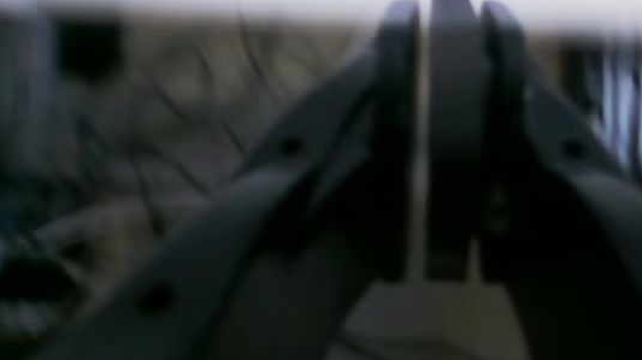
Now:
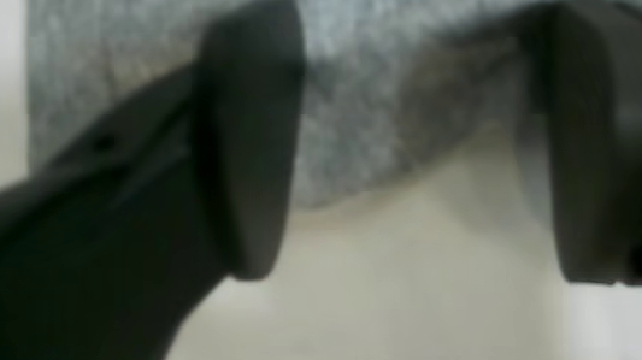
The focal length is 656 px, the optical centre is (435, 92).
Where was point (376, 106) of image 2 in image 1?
out of view
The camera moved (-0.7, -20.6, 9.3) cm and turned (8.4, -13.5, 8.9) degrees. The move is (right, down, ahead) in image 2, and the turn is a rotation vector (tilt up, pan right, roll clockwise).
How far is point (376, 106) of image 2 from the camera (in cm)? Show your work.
Same point in image 1: out of view, so can't triangulate
Depth by eye ~ 11.3 cm
